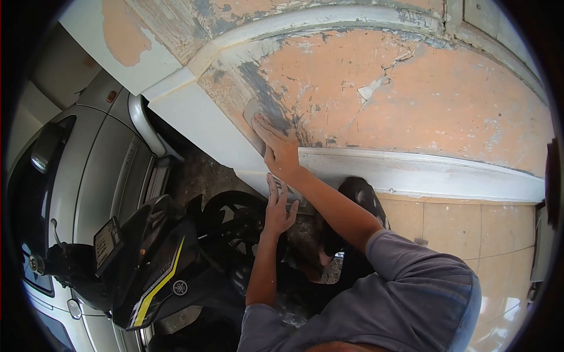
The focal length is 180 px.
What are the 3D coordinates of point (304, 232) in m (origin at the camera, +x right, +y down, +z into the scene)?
(0.122, 0.278, 0.994)

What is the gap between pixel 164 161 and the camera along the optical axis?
3.384 feet

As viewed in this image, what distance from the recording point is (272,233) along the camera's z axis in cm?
47.4

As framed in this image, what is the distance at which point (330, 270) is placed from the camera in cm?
88.3

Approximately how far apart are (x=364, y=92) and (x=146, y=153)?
3.845 ft

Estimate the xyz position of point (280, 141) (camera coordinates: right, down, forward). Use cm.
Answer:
(-0.5, -7.7, 32.9)

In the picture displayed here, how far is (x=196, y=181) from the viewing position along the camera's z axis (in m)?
1.361

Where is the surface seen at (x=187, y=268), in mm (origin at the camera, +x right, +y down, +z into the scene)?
(-245, 220, 382)

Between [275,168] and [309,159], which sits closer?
[275,168]

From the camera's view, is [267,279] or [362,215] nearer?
[362,215]

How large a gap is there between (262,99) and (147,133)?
979mm

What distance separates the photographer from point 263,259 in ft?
1.498

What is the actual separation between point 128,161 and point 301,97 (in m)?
1.010

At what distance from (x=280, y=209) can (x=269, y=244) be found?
100 millimetres

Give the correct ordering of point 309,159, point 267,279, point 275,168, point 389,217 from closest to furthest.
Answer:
point 275,168, point 267,279, point 309,159, point 389,217

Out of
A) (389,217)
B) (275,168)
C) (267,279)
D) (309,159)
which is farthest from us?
(389,217)

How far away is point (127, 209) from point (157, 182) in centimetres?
31.3

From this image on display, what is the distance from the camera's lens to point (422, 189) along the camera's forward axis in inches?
20.40

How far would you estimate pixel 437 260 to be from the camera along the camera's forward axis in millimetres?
161

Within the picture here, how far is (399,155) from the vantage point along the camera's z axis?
1.262ft

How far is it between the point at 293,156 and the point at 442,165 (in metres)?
0.424

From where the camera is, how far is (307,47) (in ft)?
0.629
